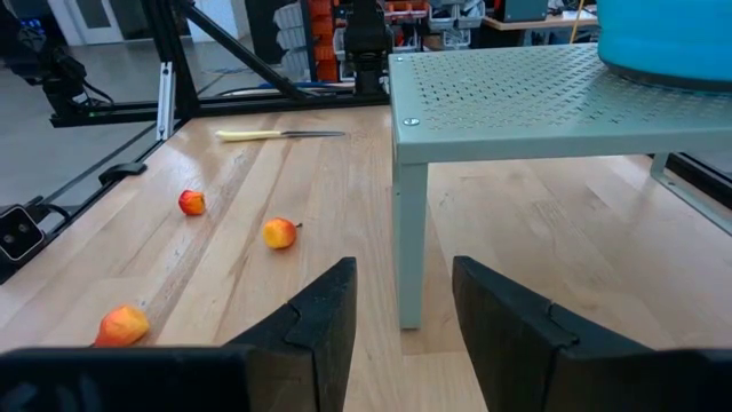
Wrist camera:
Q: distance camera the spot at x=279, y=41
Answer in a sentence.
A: In this image, the depth of the spot at x=279, y=41 is roughly 103.9 in.
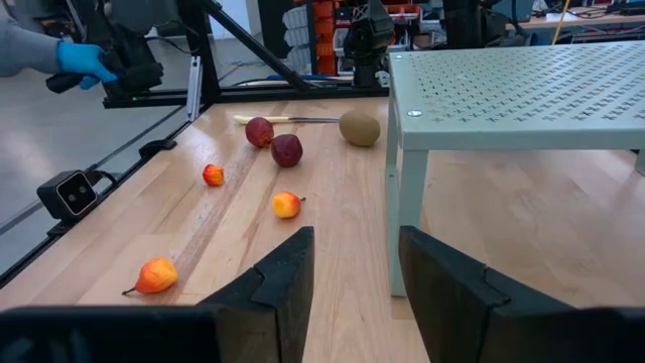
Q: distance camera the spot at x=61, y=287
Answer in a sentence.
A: In this image, the depth of the spot at x=61, y=287 is roughly 12.2 in.
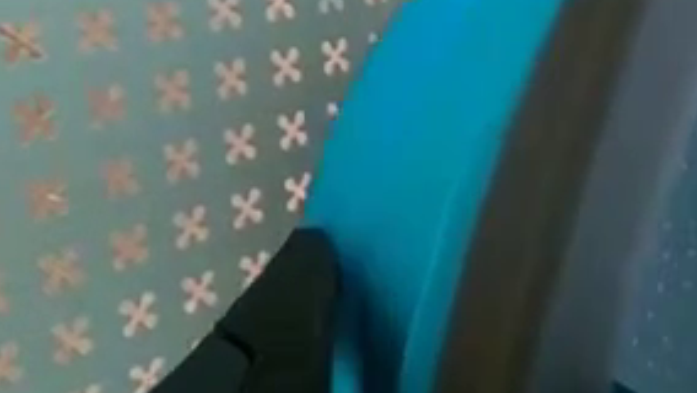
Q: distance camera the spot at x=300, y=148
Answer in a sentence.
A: In this image, the depth of the spot at x=300, y=148 is roughly 5.4 in.
